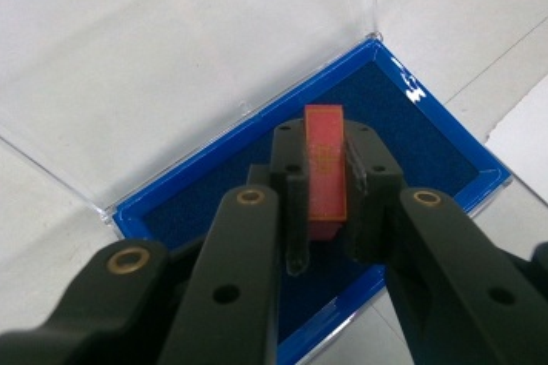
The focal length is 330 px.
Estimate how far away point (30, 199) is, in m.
0.14
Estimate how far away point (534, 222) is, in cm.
14.1
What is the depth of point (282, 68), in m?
0.16
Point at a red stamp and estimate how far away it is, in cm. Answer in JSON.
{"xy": [325, 171], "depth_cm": 10.5}
